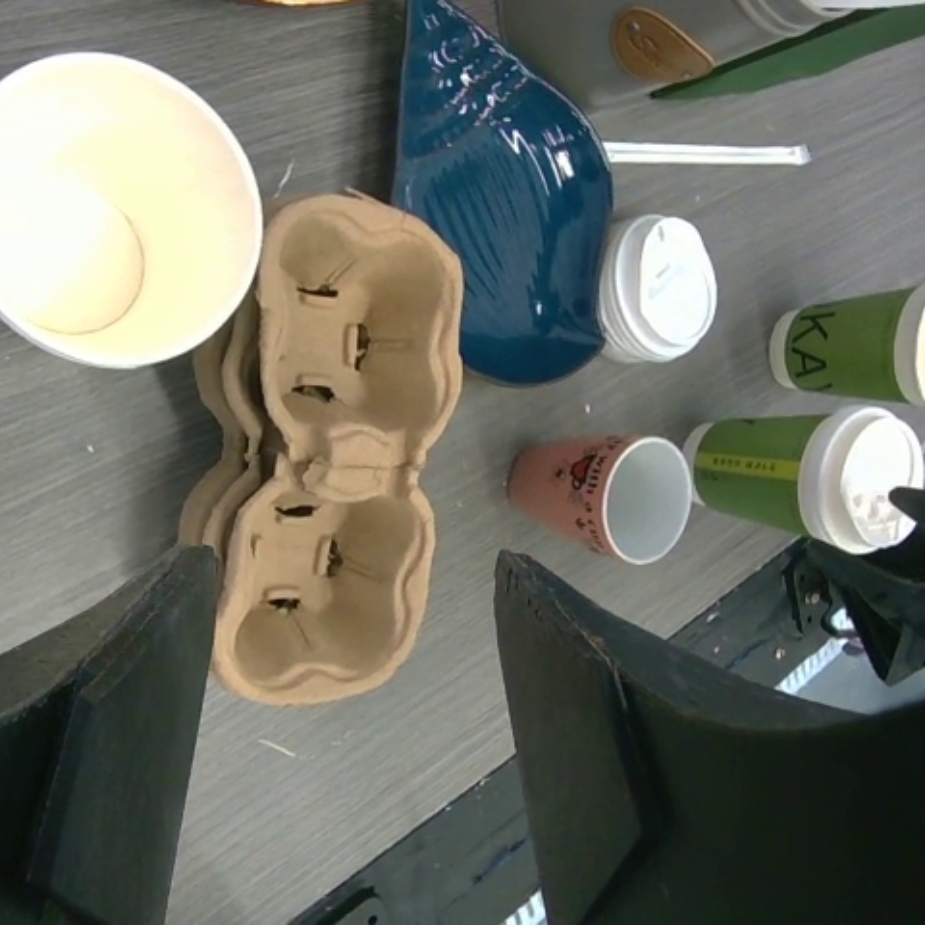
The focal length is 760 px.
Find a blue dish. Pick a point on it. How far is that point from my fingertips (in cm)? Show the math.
Where the fingertips would meet: pixel (353, 559), depth: about 14.9 cm
Blue dish: pixel (503, 164), depth: about 41.0 cm
Ahead = object depth - fingertip depth = 41.0 - 14.9 = 26.1 cm
Right of the fingertips: about 7.6 cm
Down from the fingertips: about -18.2 cm
Distance = sqrt(ahead^2 + right^2 + down^2) = sqrt(26.1^2 + 7.6^2 + (-18.2)^2) = 32.7 cm
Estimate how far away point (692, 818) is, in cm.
6.2
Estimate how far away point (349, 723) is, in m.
0.426
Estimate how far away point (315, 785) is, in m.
0.420
